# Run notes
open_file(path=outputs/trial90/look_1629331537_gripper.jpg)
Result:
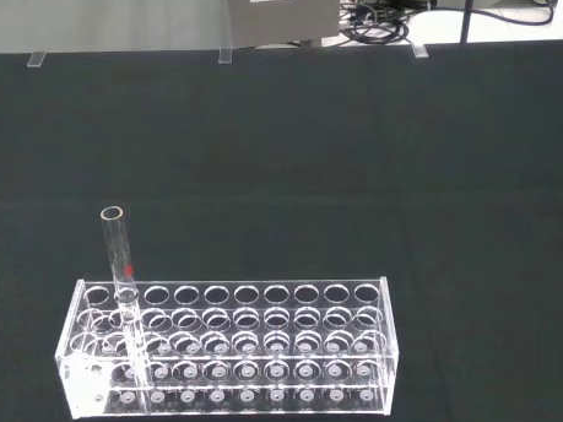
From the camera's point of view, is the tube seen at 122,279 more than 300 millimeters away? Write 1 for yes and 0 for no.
1
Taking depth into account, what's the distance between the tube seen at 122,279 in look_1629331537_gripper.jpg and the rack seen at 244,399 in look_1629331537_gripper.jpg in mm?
137 millimeters
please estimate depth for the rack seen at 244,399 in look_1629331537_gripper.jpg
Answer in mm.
596 millimeters
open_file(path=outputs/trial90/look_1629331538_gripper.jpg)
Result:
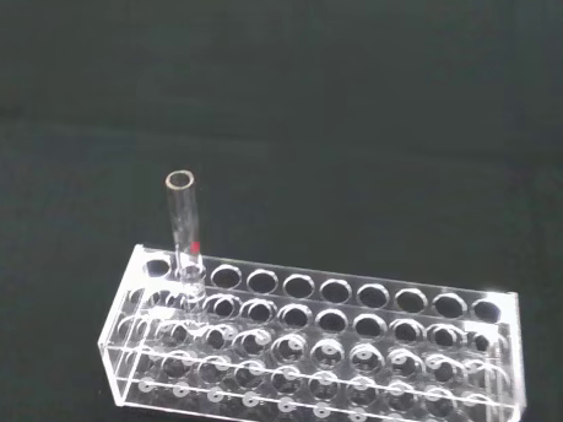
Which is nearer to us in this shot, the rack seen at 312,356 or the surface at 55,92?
the rack seen at 312,356
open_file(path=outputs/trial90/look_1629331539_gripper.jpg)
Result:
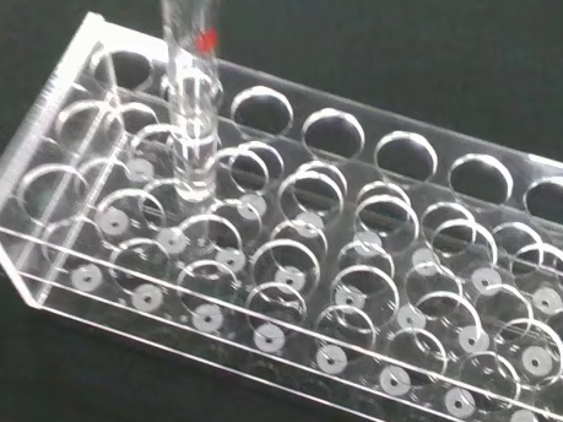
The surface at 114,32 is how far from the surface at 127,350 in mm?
112 millimeters
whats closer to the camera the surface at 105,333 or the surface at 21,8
the surface at 105,333
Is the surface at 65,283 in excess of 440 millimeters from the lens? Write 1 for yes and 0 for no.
0
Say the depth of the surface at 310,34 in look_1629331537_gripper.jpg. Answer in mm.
2195 millimeters
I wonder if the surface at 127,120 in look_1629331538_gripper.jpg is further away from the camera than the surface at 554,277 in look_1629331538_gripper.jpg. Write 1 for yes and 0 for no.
1
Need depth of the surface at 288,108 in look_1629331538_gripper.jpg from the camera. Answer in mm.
720 millimeters
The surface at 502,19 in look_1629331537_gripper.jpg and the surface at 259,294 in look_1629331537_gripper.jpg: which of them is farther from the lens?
the surface at 502,19 in look_1629331537_gripper.jpg
